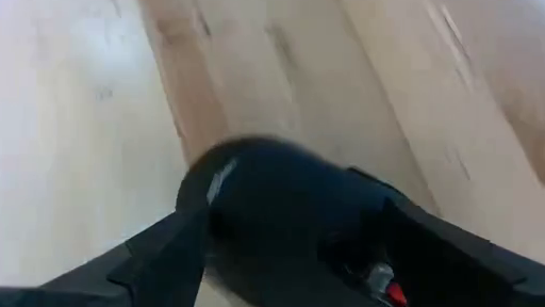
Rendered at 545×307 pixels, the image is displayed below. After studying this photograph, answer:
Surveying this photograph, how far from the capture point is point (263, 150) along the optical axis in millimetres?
110

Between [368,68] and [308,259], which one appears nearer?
[308,259]

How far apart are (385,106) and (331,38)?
0.122 feet

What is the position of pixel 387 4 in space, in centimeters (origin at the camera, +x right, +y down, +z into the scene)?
(5.1, -6.6, 15.4)

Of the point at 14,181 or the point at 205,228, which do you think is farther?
the point at 14,181

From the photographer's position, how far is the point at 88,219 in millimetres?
134

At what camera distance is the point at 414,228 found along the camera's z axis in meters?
0.087

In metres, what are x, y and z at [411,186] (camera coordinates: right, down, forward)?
(0.055, 0.013, 0.137)

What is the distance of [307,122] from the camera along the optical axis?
14.2cm

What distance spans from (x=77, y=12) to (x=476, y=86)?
0.578 feet

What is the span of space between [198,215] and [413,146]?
9.3cm

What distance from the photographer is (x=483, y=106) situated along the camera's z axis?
0.474 ft

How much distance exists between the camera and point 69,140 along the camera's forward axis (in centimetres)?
14.0

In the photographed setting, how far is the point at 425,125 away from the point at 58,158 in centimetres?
15.0

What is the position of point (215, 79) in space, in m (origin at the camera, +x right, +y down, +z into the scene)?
(-0.024, -0.031, 0.146)

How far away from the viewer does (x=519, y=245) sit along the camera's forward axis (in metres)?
0.133

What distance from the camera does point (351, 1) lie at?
6.06 inches

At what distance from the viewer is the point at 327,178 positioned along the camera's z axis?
10.8 cm

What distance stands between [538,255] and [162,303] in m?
0.140

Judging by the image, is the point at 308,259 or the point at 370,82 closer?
the point at 308,259

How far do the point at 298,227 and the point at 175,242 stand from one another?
0.130ft
